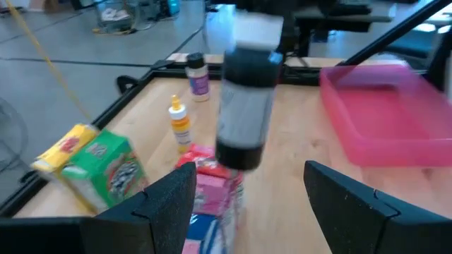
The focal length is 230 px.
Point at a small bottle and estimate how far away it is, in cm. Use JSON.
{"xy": [178, 110], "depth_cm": 38.4}
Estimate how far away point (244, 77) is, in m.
0.122
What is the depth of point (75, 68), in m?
3.029
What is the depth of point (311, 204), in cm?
9.8
